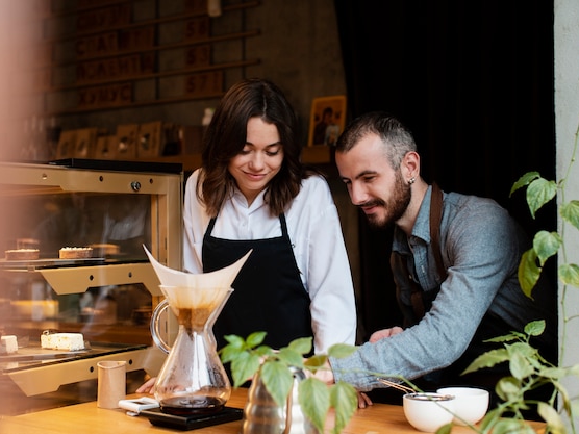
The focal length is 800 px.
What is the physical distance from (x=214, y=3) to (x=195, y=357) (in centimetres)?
368

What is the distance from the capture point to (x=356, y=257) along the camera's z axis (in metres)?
4.38

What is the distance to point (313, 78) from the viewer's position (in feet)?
14.9

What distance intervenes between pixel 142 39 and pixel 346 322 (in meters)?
3.70

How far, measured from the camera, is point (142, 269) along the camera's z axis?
2.07 m

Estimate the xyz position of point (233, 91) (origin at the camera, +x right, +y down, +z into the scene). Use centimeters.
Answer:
(-15, -34, 212)

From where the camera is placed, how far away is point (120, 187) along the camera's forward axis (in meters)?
2.01

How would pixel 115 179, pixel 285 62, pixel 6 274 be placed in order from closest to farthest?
pixel 6 274 < pixel 115 179 < pixel 285 62

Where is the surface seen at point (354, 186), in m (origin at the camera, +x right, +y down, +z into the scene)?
(0.19, -0.09, 2.29)

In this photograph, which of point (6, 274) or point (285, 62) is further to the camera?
point (285, 62)

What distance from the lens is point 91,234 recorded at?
203 cm

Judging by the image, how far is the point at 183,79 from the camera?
508cm

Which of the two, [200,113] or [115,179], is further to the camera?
[200,113]

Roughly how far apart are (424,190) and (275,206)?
1.59 ft

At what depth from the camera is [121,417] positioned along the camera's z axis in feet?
5.43

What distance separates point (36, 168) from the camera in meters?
1.81

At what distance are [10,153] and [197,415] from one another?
121cm

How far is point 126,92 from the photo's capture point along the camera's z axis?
5.34 meters

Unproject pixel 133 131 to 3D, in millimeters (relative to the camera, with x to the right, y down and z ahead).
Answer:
(-1006, -552, 5141)

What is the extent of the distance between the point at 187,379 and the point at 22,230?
67cm

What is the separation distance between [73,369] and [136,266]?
0.32m

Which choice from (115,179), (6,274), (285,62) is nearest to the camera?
(6,274)
